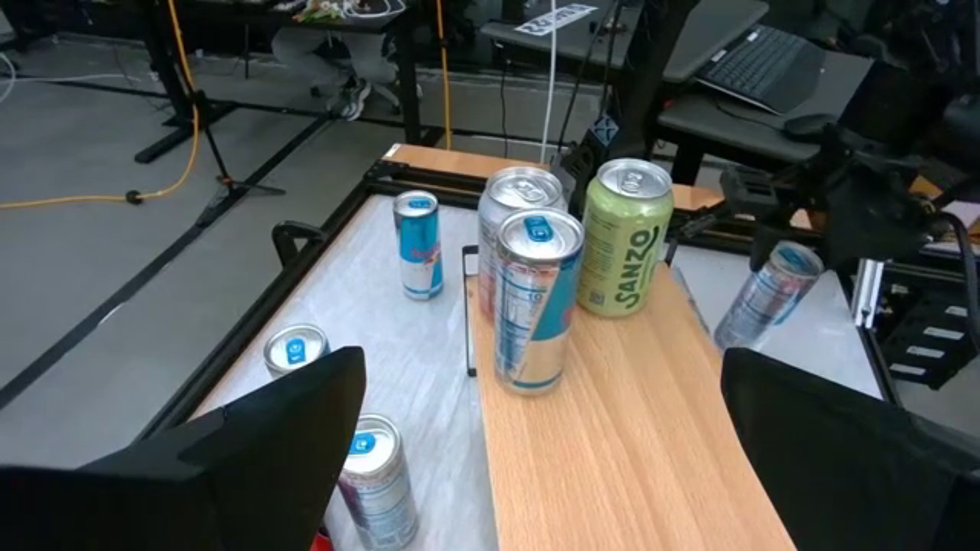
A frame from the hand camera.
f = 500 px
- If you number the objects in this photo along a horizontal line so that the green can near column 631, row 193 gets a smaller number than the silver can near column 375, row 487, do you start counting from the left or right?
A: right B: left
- A
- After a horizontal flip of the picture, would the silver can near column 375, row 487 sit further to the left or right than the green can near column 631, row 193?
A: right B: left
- A
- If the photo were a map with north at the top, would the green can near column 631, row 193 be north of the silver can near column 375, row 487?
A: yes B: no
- A
